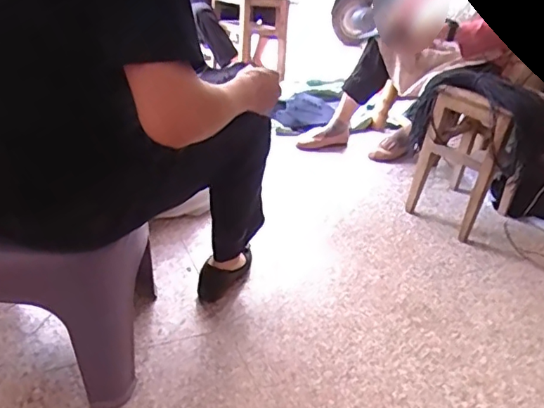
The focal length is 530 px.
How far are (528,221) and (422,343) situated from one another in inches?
30.53

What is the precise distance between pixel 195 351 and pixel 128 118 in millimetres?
506

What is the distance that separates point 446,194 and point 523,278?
0.440 metres

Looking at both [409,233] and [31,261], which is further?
[409,233]

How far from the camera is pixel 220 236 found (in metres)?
1.135

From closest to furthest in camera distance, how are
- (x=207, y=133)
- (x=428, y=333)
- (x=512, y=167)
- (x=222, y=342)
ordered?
(x=207, y=133) → (x=222, y=342) → (x=428, y=333) → (x=512, y=167)

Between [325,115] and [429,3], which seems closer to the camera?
[429,3]

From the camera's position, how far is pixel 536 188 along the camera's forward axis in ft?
5.697

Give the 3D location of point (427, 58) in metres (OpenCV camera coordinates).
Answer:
(0.551, -0.516, 1.861)

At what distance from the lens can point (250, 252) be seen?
1365mm

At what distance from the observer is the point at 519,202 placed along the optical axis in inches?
68.00

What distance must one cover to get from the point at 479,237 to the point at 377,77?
2.271 ft

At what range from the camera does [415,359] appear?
3.761 feet

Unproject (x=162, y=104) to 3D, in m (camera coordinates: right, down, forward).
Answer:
(-0.149, -0.136, 0.717)

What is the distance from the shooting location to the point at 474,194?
58.78 inches

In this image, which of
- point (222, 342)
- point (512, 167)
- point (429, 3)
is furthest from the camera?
point (429, 3)

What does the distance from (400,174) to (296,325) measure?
0.929 m

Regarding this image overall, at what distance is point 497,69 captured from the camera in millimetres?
1898

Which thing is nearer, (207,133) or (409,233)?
(207,133)

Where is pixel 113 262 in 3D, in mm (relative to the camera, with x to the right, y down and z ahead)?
(-253, 94, 838)

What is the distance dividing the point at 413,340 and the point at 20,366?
2.676 feet

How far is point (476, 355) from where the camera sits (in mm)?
1180

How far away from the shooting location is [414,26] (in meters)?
1.769
